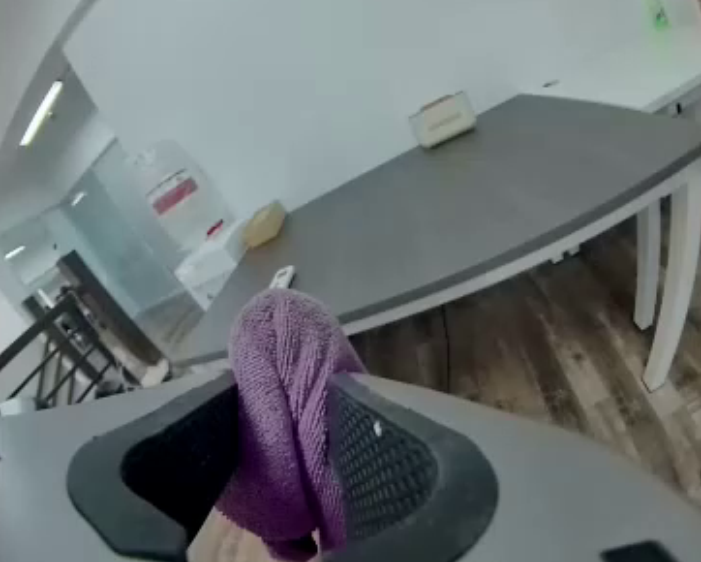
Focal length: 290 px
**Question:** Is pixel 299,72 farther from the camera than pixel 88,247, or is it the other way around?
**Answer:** Pixel 88,247

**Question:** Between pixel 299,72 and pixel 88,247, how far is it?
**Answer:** 4.632m

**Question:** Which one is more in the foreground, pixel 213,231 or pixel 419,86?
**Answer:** Pixel 419,86

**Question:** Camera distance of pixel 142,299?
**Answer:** 3.880m

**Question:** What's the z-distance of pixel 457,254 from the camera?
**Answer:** 0.458m

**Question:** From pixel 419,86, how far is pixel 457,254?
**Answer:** 0.768m

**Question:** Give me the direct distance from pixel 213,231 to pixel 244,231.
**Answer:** 0.139m

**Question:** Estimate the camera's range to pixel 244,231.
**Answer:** 1.061m

